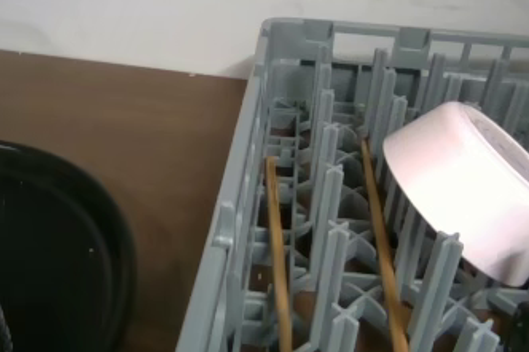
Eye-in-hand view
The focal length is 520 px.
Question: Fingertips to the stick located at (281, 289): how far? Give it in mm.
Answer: Right now, the stick located at (281, 289) is 219 millimetres from the gripper tips.

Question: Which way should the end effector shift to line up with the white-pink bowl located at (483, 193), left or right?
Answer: To line up with the white-pink bowl located at (483, 193), the gripper must shift right.

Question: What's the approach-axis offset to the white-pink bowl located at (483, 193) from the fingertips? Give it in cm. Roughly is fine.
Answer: The along-axis distance from the fingertips to the white-pink bowl located at (483, 193) works out to 17 centimetres.

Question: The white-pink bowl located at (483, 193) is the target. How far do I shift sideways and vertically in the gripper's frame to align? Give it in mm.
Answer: The in-plane displacement from the gripper axis to the white-pink bowl located at (483, 193) amounts to 124 millimetres right and 72 millimetres down.

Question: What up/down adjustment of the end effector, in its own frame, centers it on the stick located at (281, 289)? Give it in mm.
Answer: For the arm to point straight at the stick located at (281, 289), its up/down shift in the end effector's frame is 138 millimetres down.

